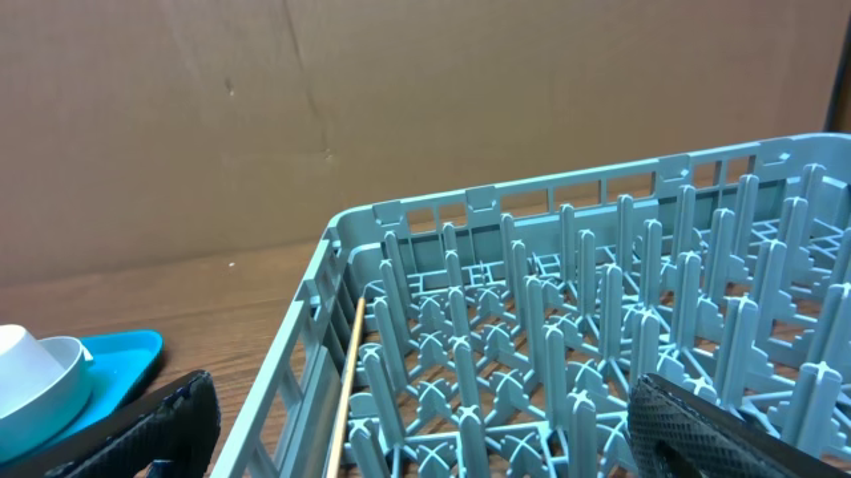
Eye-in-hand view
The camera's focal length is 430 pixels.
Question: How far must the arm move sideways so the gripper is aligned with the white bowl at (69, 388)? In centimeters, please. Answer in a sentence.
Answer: The lateral shift required before the jaws line up with the white bowl at (69, 388) is 30.4 cm to the left.

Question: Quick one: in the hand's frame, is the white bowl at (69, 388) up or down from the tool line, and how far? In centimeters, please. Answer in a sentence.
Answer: For the arm to point straight at the white bowl at (69, 388), its up/down shift in the gripper's own frame is 20.0 cm down.

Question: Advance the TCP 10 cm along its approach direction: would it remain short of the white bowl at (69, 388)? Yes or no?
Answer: yes

